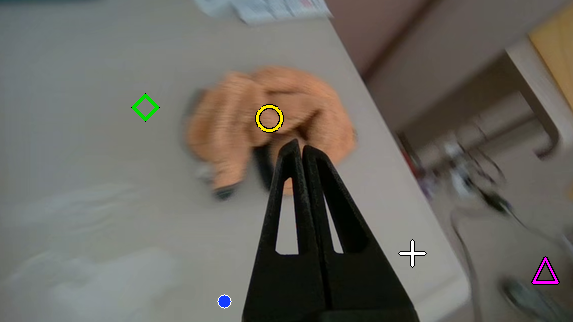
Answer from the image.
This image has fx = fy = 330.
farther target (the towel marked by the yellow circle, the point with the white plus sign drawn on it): the point with the white plus sign drawn on it
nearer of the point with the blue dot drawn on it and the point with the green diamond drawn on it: the point with the blue dot drawn on it
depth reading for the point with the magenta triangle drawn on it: 1.184 meters
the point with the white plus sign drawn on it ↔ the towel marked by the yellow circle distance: 0.201 meters
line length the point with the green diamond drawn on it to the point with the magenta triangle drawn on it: 1.463 meters
